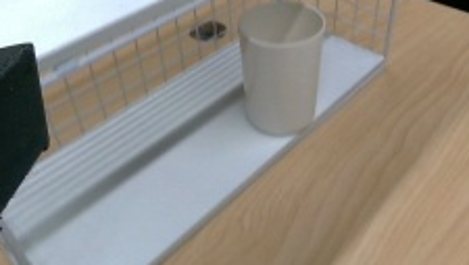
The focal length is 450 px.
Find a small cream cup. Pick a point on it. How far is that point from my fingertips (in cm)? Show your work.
Where the fingertips would meet: at (276, 77), depth ≈ 11.2 cm
Small cream cup: at (278, 67), depth ≈ 36.0 cm
Ahead = object depth - fingertip depth = 36.0 - 11.2 = 24.8 cm
Right of the fingertips ≈ 2.4 cm
Down from the fingertips ≈ -0.3 cm
Straight-line distance = √(ahead² + right² + down²) = √(24.8² + 2.4² + (-0.3)²) = 24.9 cm
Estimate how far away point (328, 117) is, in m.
0.451
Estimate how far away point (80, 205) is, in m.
0.360
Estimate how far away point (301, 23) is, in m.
0.400
